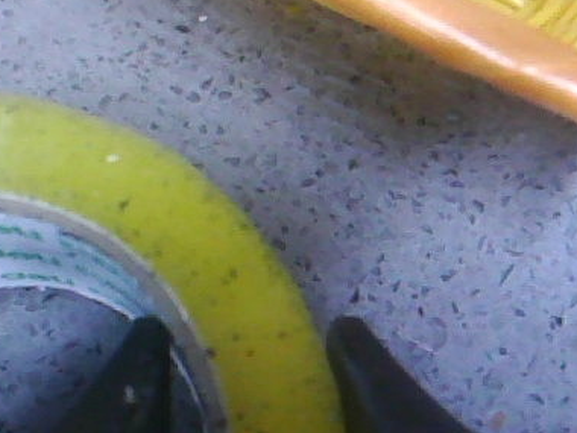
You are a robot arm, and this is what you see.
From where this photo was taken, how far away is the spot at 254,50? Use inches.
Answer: Estimated at 6.6 inches.
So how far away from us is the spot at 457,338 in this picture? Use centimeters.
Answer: The depth is 14.9 centimeters.
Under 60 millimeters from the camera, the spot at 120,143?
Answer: Nope
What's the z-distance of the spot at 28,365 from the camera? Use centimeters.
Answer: Close to 14.0 centimeters.
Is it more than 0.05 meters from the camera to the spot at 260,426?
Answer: Yep
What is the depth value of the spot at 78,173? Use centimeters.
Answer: 10.3 centimeters from the camera.
